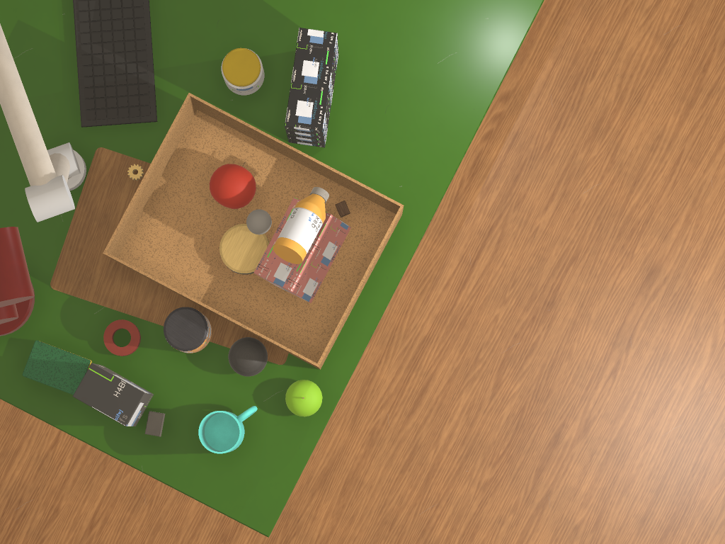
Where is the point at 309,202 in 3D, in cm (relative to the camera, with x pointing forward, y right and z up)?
(387.5, -8.7, 11.5)

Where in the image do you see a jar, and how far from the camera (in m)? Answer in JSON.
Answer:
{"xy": [243, 71], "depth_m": 3.931}

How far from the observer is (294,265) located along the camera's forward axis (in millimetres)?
3910

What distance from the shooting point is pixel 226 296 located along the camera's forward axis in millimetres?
4002

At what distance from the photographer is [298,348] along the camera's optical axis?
3.996 m

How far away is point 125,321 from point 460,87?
0.701m

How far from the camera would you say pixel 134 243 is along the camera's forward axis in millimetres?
4008

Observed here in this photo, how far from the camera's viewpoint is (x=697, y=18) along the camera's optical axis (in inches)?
185.18

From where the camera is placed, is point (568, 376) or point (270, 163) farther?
point (568, 376)

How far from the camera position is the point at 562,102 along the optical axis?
15.395 feet

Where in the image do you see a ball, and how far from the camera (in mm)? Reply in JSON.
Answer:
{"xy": [258, 222], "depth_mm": 3937}

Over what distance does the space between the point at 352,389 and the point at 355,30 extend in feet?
2.942

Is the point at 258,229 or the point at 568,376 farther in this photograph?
the point at 568,376

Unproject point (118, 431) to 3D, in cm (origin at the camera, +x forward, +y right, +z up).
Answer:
(399.2, -41.6, -27.2)

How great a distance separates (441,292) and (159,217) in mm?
839

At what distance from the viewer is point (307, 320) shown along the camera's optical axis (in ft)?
13.121

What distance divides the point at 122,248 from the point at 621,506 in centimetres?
122.7

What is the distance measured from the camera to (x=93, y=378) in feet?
12.547
